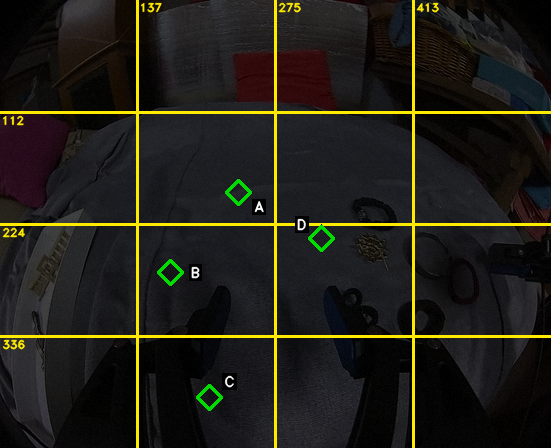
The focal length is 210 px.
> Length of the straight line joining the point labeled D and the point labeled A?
~139 mm
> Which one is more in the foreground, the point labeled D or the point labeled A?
the point labeled D
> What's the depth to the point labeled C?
~119 mm
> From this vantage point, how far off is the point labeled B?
~197 mm
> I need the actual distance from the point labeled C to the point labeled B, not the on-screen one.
~128 mm
